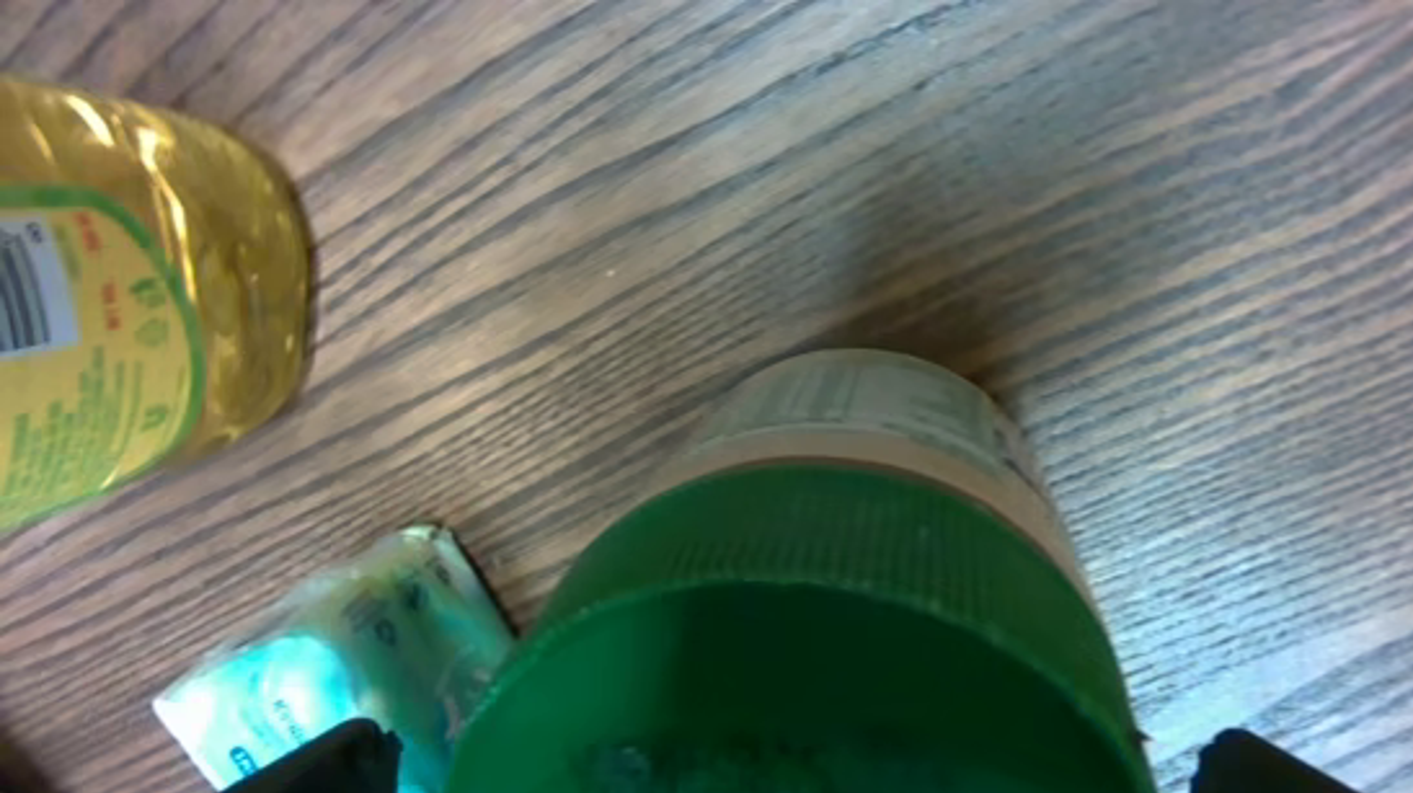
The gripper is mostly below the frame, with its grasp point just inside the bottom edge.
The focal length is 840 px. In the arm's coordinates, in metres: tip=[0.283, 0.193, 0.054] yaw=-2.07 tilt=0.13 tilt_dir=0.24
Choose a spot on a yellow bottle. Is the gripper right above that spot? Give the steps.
Yellow bottle: pixel (151, 228)
Where the gripper would land: (849, 541)
Gap right in the picture ≈ -0.098 m
Gap up in the picture ≈ 0.056 m
Picture right, in the arm's axes = (cos(yaw), sin(yaw)) = (cos(-2.07), sin(-2.07)) = (-0.479, -0.878)
Picture up, in the arm's axes = (-sin(yaw), cos(yaw)) = (0.878, -0.479)
Move = gap right × picture right + gap up × picture up = -0.098 × (-0.479, -0.878) + 0.056 × (0.878, -0.479) = (0.096, 0.059) m
Goal = tip + move = (0.283, 0.193) + (0.096, 0.059) = (0.379, 0.252) m
Distance to move = √(0.096² + 0.059²) = 0.113 m
Lined up (within 0.02 m)? 0.113 ≥ 0.02, so no
